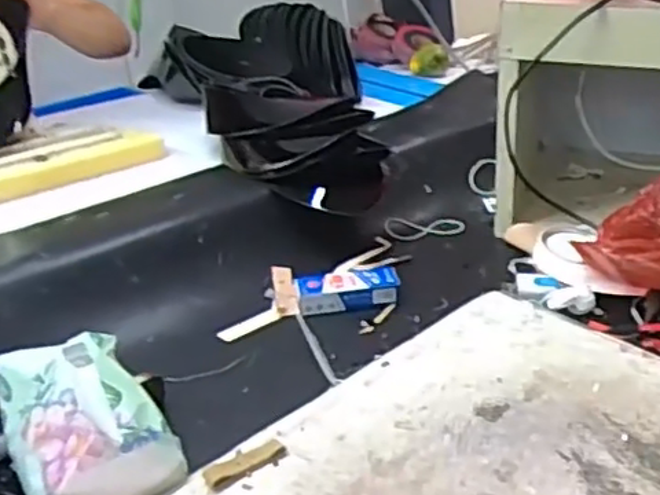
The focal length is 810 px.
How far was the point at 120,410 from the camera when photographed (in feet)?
1.859

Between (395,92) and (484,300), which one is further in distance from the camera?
(395,92)

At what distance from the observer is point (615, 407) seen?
2.019ft

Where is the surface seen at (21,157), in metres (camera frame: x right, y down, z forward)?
(-0.368, -0.108, 1.009)

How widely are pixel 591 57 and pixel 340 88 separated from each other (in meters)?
0.453

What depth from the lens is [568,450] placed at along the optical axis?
57.7cm

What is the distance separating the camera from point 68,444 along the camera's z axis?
1.802ft

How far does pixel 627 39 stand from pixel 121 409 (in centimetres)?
61.1

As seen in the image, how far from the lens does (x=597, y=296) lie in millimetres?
799

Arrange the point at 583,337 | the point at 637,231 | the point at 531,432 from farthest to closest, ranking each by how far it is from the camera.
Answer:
the point at 637,231 > the point at 583,337 > the point at 531,432

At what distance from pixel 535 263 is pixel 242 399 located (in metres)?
0.355

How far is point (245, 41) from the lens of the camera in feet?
4.369

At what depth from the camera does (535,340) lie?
2.322ft

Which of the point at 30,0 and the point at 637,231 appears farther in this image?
the point at 30,0

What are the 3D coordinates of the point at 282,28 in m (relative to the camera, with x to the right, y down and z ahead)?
(-0.075, -0.353, 1.314)

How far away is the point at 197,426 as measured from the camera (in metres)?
0.677

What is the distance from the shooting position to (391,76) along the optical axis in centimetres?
141.5

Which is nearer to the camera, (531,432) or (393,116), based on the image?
(531,432)

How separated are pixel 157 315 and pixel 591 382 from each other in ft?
1.407

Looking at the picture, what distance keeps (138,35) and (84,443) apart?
2.227 meters

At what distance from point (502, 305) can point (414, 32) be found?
77.2cm

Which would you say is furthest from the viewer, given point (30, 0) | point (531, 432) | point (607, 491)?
point (30, 0)

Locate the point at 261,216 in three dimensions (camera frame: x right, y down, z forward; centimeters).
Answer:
(-7.5, -3.5, 91.8)
